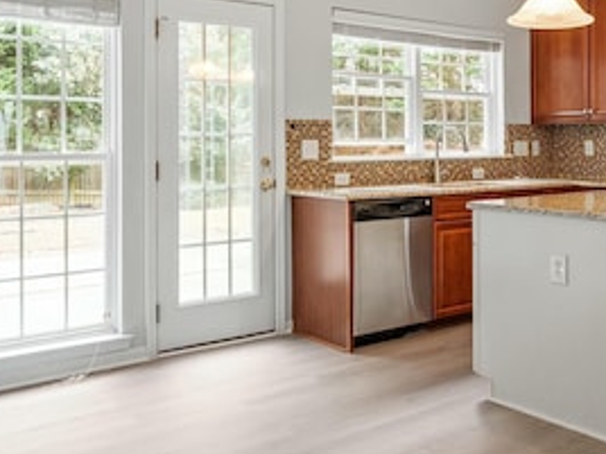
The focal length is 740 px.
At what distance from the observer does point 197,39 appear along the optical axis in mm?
4348

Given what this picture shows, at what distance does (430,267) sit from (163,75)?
202 centimetres

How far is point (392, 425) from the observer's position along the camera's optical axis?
10.6ft

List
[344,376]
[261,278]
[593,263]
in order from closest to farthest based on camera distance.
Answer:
1. [593,263]
2. [344,376]
3. [261,278]

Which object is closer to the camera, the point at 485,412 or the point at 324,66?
the point at 485,412

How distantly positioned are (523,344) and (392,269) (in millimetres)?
1360

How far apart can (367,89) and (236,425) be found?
109 inches

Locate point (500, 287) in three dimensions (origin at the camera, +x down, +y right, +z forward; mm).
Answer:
(274, 910, 3380)

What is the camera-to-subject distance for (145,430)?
3.28 metres

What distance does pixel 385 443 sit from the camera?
3.05 meters

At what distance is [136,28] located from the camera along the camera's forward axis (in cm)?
411

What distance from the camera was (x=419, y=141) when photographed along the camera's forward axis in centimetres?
554

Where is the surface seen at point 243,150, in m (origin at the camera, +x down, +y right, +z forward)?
(-0.48, -0.36, 4.60)

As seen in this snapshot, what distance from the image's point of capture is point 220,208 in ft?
14.9

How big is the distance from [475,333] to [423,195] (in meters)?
1.29

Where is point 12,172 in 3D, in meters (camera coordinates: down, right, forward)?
(-0.29, -1.46, 3.91)

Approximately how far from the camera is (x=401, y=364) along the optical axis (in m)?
4.11

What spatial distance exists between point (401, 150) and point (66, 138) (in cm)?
244

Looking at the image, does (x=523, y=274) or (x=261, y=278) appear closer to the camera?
(x=523, y=274)

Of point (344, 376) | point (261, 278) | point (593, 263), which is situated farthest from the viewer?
point (261, 278)

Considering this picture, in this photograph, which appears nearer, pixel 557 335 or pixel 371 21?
pixel 557 335

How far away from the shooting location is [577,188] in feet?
18.7

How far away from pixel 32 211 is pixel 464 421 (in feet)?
7.87
